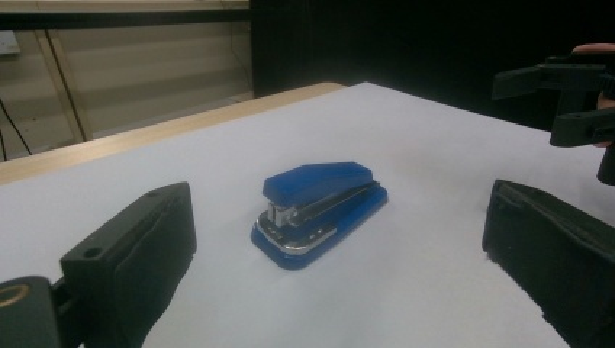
Find the depth of the stapler at (319, 213). Answer in mm. Return JSON.

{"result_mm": 251}

For the spot at (32, 39) and the spot at (108, 122), which is farther from the camera? Return JSON.

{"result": "spot at (108, 122)"}

What's the depth of the spot at (585, 89) in this frame in mm? Return JSON.

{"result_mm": 244}

The spot at (493, 42) is how far from the camera in mm? Return JSON.

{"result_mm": 715}

